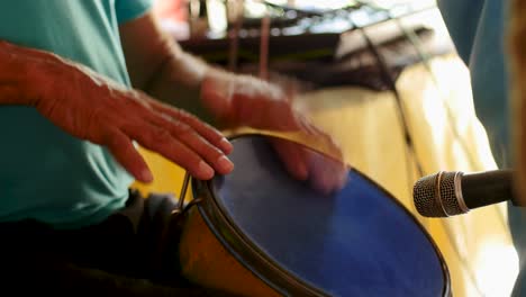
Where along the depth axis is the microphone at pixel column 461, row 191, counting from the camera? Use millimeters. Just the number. 1066
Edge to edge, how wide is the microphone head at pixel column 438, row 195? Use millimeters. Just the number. 52
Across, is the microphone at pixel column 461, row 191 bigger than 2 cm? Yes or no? yes
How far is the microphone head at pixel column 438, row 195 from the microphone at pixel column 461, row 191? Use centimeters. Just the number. 2.4
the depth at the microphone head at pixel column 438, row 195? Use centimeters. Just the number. 107.4
